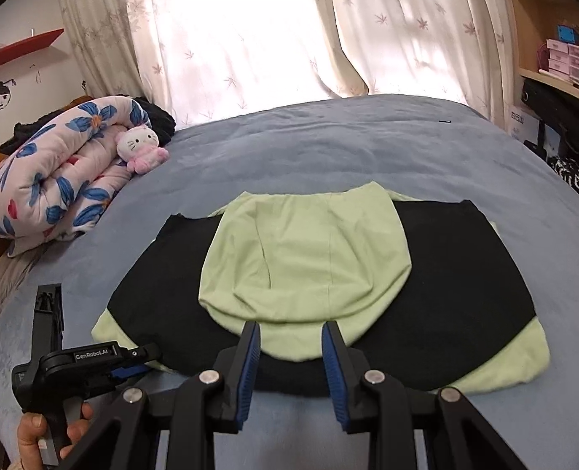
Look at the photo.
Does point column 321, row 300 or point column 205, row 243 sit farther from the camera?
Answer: point column 205, row 243
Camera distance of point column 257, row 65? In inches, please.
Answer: 41.5
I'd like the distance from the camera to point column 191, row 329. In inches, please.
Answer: 10.6
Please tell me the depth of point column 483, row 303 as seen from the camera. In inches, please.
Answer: 8.6
